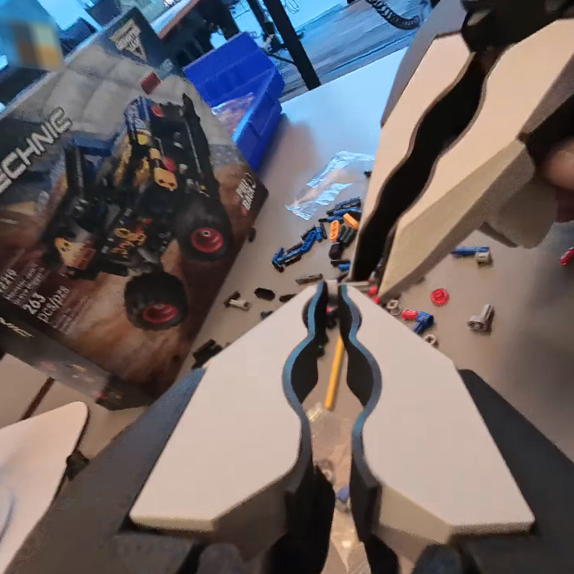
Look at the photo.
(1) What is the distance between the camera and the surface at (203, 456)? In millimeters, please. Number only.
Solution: 74
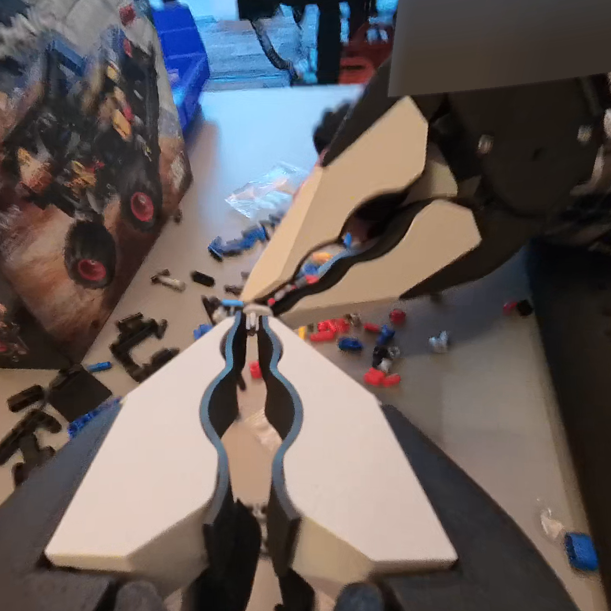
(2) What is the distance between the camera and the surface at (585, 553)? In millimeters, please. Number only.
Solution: 189
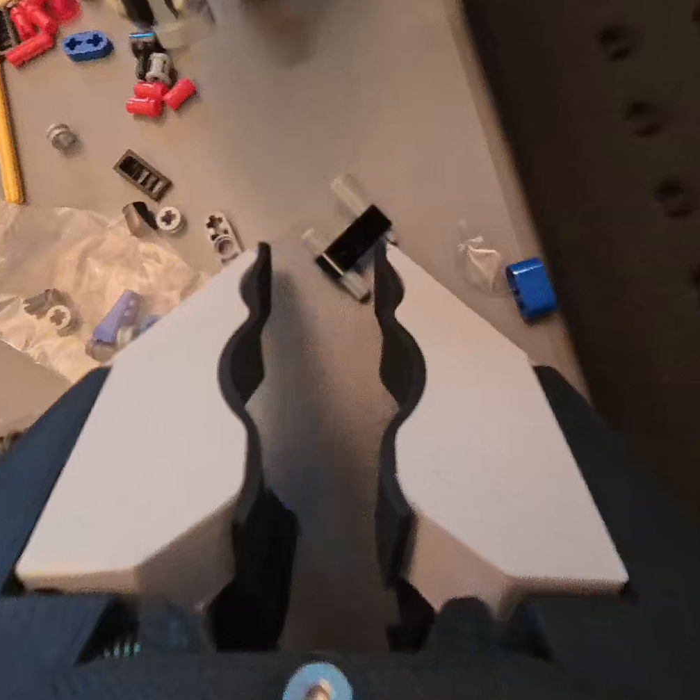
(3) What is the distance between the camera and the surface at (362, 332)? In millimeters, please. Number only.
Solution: 155
